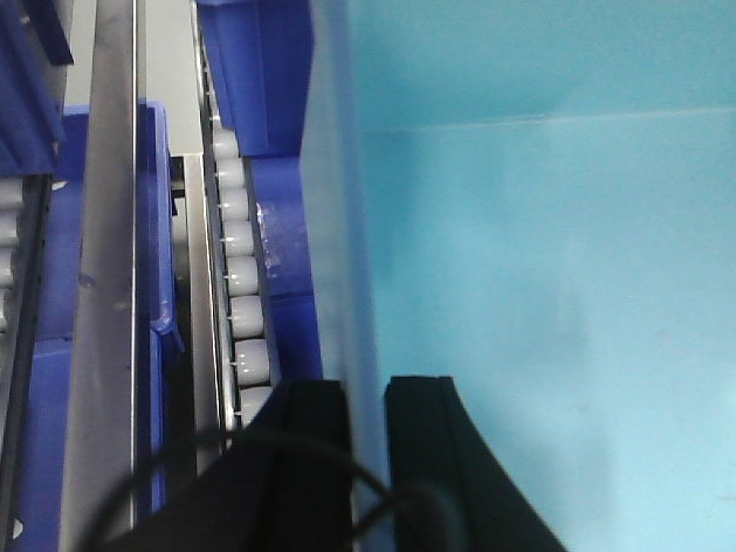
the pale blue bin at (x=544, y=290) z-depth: 21.7 cm
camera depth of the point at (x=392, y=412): 9.9 cm
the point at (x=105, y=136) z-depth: 45.4 cm
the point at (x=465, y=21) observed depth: 18.7 cm
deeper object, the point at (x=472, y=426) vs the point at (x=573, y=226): the point at (x=573, y=226)
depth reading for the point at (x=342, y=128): 10.5 cm
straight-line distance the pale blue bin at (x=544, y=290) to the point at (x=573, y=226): 2.7 cm
